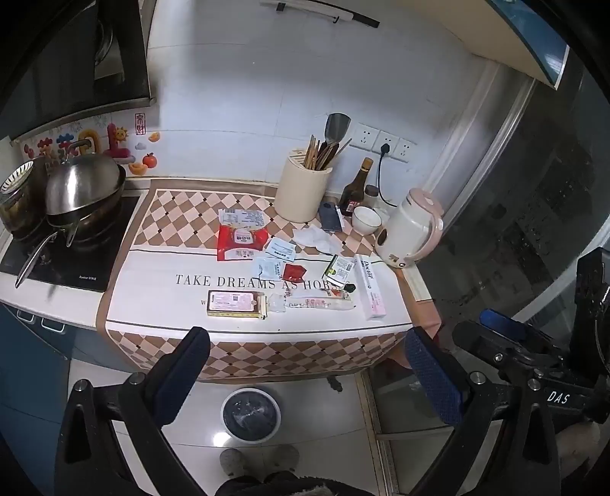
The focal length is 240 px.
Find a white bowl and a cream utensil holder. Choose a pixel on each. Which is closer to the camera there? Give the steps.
White bowl: at (365, 219), depth ≈ 84.6 cm
Cream utensil holder: at (301, 188), depth ≈ 70.2 cm
Compare the depths: 70.2 < 84.6
Closer: cream utensil holder
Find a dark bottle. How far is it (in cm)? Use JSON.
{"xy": [352, 197], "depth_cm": 84.1}
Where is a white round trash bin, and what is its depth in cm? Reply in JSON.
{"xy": [251, 416], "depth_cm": 93.3}
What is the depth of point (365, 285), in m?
0.660
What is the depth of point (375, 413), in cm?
110.6
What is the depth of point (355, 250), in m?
0.781
